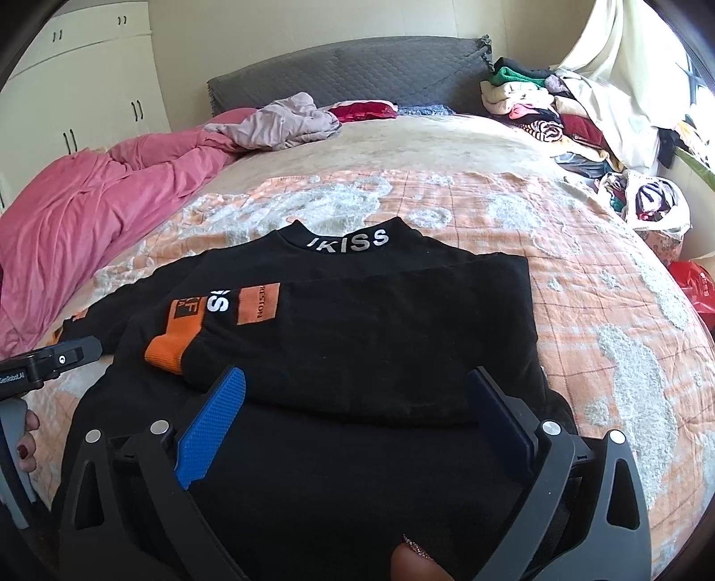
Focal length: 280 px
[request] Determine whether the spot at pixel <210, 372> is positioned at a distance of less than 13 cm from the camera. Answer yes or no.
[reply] no
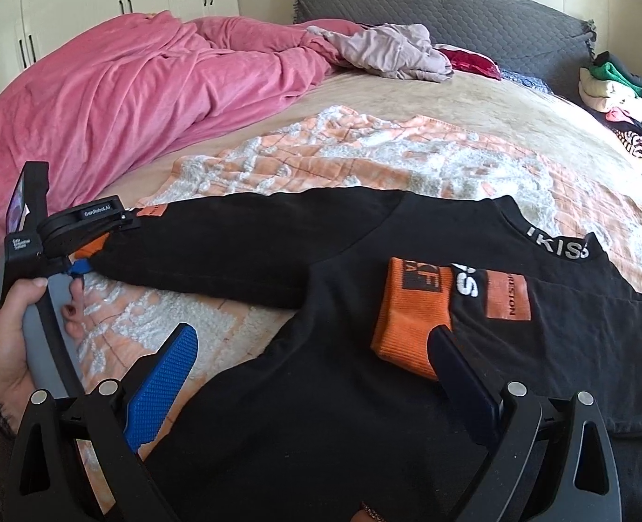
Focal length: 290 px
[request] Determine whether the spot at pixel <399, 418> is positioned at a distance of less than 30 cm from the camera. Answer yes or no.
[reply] yes
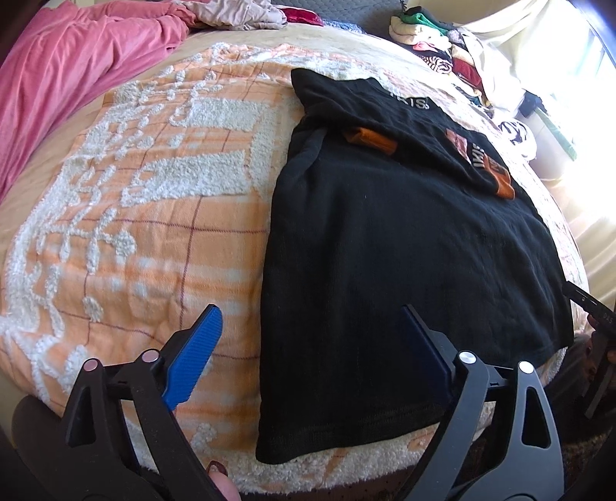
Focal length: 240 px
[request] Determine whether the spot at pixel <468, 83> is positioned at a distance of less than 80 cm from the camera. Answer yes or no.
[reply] no
